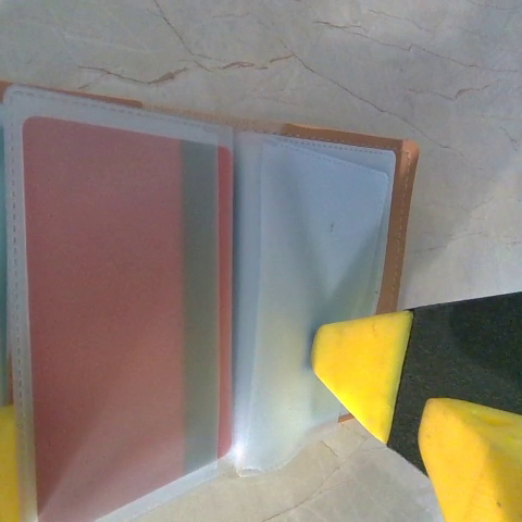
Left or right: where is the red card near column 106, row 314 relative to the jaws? Left
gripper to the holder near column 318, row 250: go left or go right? Right
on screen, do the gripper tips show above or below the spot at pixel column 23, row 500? Above
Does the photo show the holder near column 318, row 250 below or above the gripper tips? Above
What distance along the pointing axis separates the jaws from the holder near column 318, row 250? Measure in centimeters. 5.7 centimeters
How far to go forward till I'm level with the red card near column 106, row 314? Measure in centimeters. 1.2 centimeters
